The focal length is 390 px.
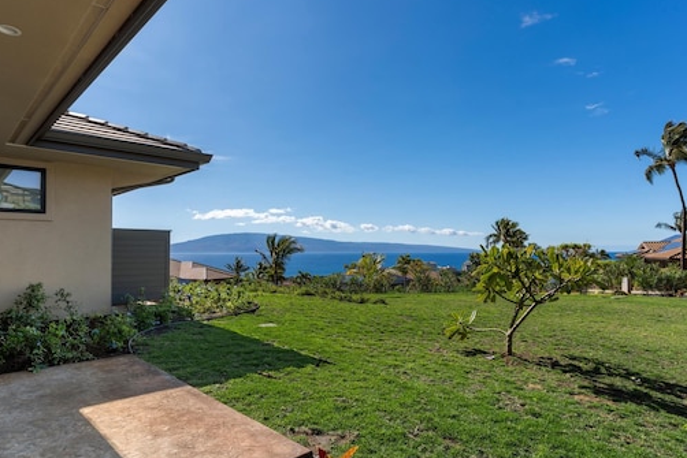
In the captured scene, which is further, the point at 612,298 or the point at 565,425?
the point at 612,298

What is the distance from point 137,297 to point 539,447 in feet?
28.3

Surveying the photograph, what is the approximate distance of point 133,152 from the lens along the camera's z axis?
22.0 feet

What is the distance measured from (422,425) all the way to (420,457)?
563mm

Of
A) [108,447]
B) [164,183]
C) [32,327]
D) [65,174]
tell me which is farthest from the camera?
[164,183]

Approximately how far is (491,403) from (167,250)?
8.11m

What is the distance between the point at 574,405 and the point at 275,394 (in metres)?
3.21

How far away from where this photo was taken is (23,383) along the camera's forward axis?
4306mm

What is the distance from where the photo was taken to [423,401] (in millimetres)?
3986

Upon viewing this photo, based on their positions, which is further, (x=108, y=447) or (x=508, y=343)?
(x=508, y=343)

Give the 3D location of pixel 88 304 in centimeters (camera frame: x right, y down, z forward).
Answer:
(-487, 145, 729)

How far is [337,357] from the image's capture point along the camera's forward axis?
5.58 meters

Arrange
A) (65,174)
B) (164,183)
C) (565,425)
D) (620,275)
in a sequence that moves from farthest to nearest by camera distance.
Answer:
(620,275) → (164,183) → (65,174) → (565,425)

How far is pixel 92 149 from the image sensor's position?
21.1 feet

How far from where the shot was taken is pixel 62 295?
22.6ft

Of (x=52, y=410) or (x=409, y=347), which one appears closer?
(x=52, y=410)

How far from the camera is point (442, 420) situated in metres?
3.51

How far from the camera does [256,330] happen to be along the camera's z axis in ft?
23.5

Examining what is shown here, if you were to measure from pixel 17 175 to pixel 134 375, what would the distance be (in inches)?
182

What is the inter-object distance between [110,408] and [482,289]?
16.1 ft

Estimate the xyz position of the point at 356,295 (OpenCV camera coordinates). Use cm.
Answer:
(46, 242, 1372)

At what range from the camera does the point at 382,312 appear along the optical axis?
33.7 ft

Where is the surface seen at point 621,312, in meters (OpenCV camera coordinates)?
(7.97, 2.42, 11.05)
